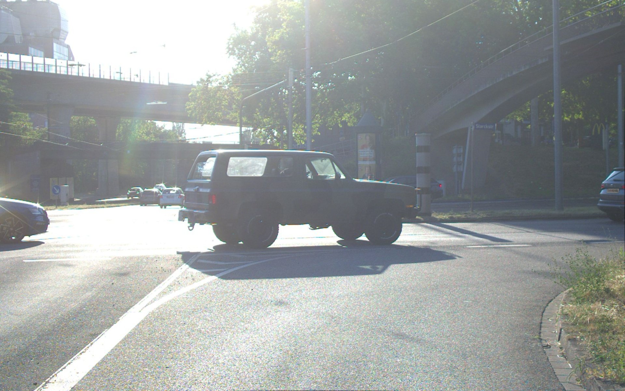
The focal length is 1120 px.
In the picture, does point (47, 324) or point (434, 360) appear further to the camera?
point (47, 324)

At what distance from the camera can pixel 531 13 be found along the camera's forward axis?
3055 inches

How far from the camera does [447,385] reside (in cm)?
815

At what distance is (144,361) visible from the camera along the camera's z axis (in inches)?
358

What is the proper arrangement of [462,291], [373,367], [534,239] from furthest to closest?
[534,239] > [462,291] > [373,367]

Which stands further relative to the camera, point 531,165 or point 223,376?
point 531,165

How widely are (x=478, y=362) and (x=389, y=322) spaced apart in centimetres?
246

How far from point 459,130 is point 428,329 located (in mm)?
66242

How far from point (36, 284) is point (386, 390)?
8.53m

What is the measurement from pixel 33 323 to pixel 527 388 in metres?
5.52

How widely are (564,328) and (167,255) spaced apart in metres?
10.3

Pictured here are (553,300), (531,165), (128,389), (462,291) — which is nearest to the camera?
(128,389)

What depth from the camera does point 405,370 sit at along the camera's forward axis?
8.69 m

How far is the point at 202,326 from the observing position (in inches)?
433

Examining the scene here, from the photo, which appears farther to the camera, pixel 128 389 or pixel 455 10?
pixel 455 10

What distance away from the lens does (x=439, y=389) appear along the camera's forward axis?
8.02 meters

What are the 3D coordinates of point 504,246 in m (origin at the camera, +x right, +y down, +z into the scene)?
(3.93, 1.11, 22.66)

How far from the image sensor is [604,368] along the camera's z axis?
26.9 feet

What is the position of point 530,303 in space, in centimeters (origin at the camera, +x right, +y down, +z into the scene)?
(261, 132, 1324)

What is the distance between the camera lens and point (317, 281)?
15591 millimetres

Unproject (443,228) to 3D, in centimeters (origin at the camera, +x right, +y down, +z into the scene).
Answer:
(339, 94, 2844)

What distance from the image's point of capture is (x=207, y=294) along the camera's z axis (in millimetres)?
13911

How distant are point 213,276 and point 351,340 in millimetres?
6188
